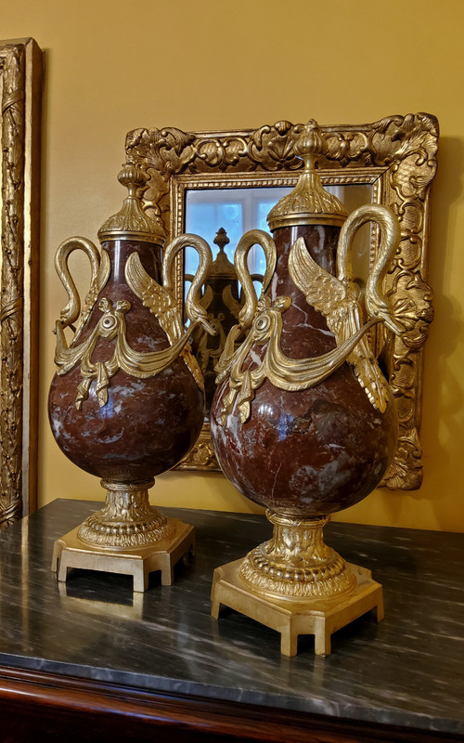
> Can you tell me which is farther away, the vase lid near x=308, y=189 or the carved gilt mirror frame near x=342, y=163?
The carved gilt mirror frame
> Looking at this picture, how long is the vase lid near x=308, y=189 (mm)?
Roughly 108 mm
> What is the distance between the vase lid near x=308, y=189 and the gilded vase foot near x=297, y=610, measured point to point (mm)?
Roughly 427 mm
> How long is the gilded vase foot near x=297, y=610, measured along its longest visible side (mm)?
Roughly 171 mm
